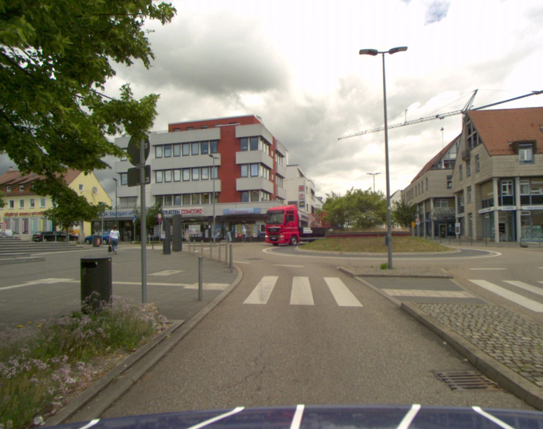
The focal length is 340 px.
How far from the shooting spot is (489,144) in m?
36.8

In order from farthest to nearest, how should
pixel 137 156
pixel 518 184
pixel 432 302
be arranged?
pixel 518 184 → pixel 432 302 → pixel 137 156

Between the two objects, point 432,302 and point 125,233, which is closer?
point 432,302

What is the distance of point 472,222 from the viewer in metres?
41.6

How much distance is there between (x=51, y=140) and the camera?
7.19 ft

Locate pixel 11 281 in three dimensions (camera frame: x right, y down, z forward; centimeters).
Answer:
(-804, 212, 1134)

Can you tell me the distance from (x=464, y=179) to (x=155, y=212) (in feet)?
130

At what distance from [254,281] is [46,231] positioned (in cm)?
783

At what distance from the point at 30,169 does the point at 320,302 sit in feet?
21.7

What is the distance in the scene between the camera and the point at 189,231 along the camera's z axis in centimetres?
4676

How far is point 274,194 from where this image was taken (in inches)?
2049

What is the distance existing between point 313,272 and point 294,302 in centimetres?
591

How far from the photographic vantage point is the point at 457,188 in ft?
152

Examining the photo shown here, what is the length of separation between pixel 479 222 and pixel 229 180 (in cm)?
3251

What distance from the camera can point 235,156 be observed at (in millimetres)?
48065

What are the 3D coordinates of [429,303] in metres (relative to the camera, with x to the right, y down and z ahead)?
(3.71, 2.08, 7.58)

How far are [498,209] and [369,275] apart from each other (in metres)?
31.3

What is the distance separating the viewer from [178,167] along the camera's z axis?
165ft

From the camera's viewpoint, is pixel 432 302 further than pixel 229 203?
No

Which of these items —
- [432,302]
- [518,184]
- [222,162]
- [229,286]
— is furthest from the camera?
[222,162]

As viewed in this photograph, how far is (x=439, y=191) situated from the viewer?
2048 inches

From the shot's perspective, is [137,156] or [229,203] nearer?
[137,156]

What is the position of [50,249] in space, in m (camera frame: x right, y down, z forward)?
(-14.30, 2.39, 23.74)
